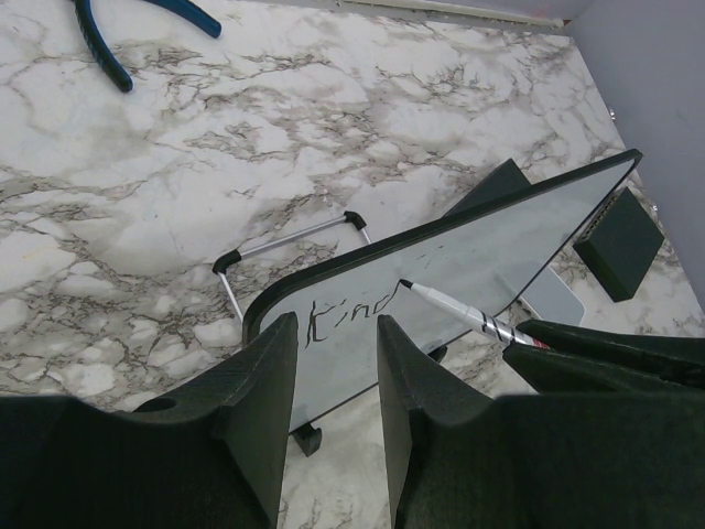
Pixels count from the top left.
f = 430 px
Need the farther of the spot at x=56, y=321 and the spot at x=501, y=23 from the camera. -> The spot at x=501, y=23
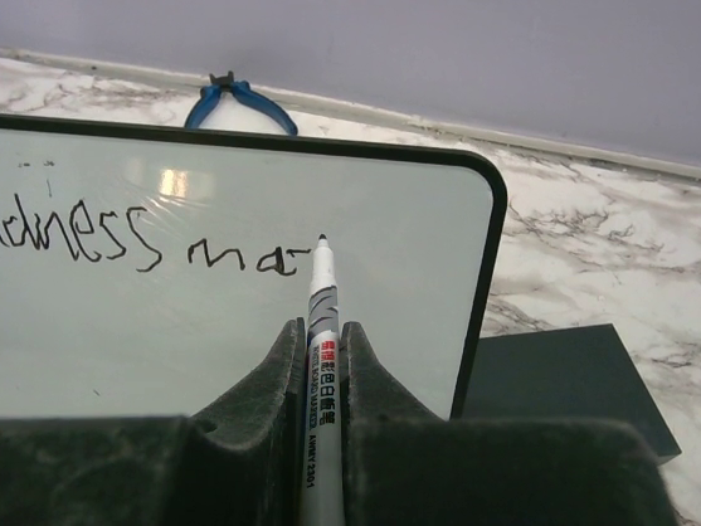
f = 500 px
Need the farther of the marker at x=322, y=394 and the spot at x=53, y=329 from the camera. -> The spot at x=53, y=329
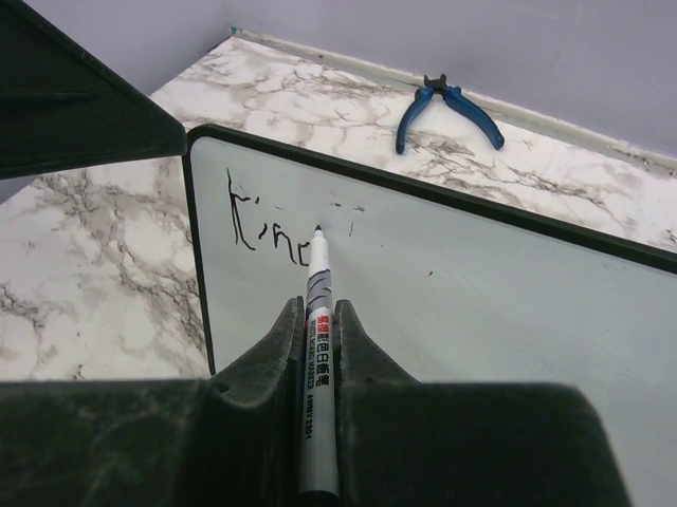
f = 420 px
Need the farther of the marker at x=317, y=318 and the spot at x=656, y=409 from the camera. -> The spot at x=656, y=409
